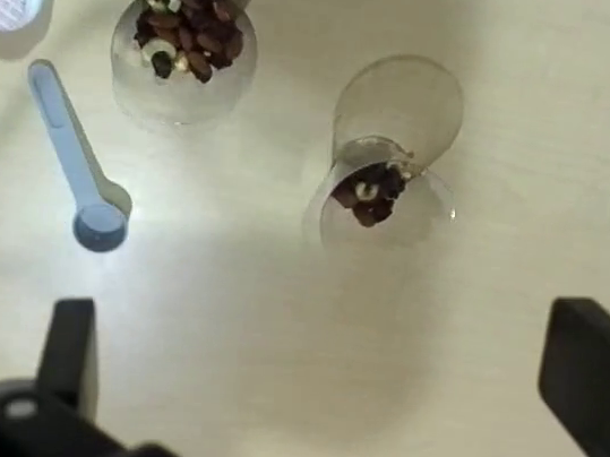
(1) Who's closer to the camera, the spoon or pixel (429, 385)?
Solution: the spoon
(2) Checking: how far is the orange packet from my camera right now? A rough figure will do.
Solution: no orange packet in this image
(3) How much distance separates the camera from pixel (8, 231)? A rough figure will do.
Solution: 611 mm
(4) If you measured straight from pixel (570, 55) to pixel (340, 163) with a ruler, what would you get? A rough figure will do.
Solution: 167 mm
